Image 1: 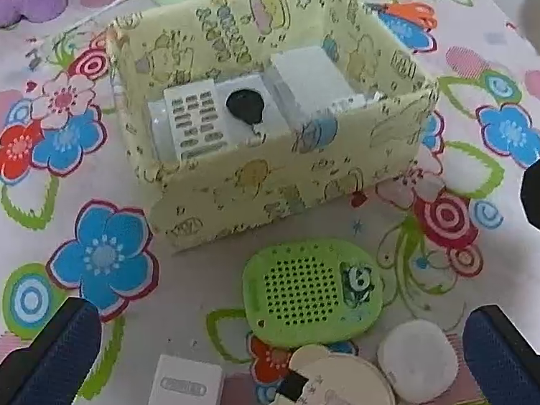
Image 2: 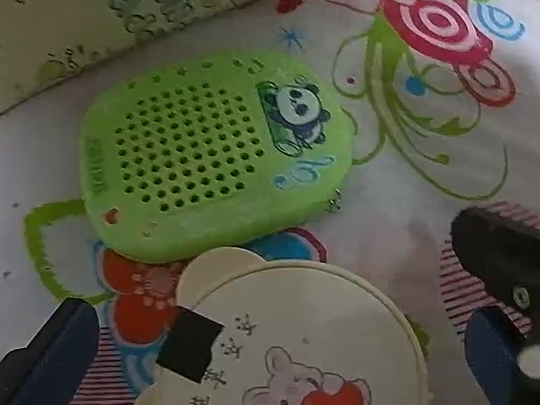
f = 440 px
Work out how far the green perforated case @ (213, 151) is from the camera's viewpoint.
14.1 cm
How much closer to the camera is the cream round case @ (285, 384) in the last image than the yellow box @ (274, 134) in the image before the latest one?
13.2 cm
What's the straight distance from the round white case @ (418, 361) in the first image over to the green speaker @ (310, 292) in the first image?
8.4 cm
